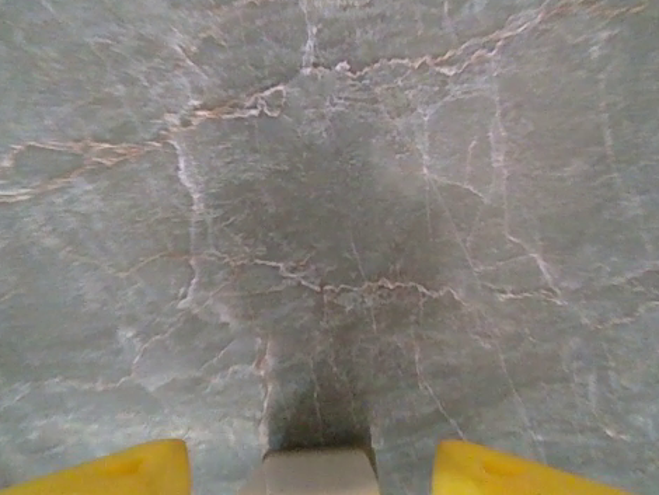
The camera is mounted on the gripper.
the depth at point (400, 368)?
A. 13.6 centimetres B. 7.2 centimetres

A.

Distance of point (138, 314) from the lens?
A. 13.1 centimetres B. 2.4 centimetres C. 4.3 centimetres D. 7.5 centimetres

A.

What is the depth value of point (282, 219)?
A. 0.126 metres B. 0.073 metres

A.

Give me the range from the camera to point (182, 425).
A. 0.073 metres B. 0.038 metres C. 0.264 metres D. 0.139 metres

D.

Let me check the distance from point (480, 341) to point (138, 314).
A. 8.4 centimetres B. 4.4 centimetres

A.

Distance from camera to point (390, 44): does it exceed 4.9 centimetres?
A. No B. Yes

B.

